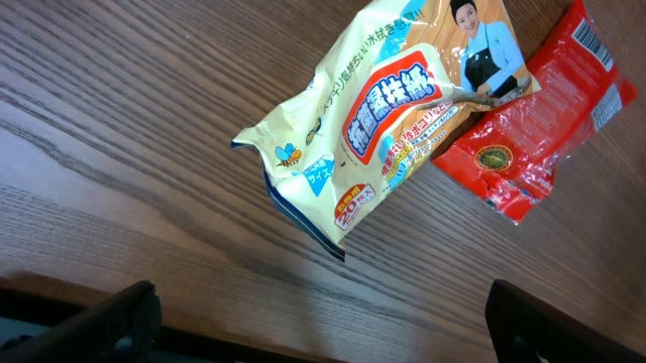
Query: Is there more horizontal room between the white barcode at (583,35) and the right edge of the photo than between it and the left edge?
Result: no
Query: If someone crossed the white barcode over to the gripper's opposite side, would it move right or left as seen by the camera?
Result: left
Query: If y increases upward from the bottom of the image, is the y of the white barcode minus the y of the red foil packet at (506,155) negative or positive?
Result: positive
